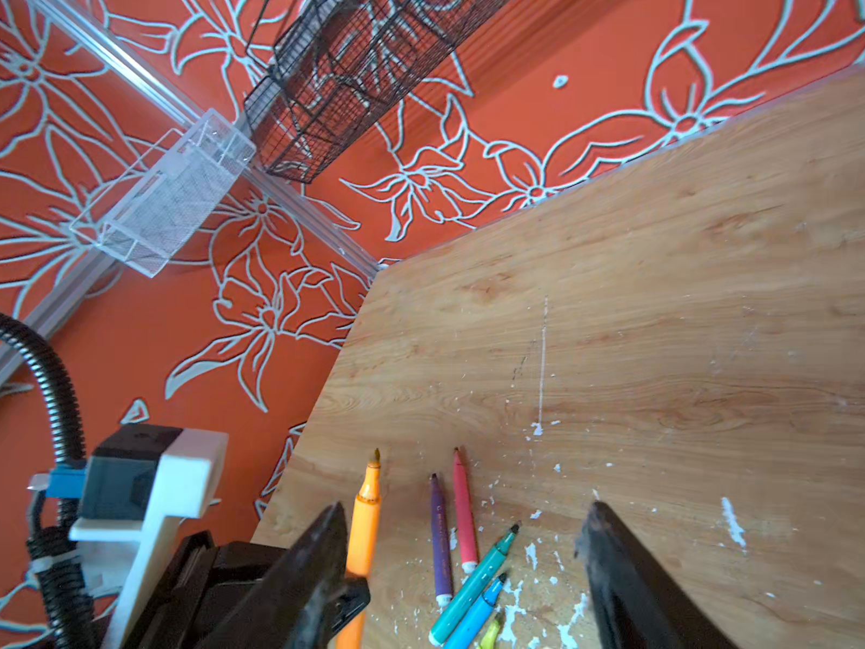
> If a robot cleared objects in order of distance from the camera, nearest first, would the green pen at (494, 560) be cleared before the orange pen at (367, 501)?
1. no
2. yes
1.
> Would a student be correct in claiming the camera is closer to the blue pen at (479, 611) than to the orange pen at (367, 501)?
1. no
2. yes
1.
